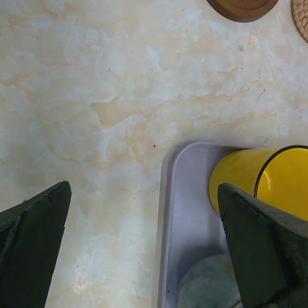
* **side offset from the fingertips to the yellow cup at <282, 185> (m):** 0.148 right
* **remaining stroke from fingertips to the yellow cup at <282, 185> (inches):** 2.8
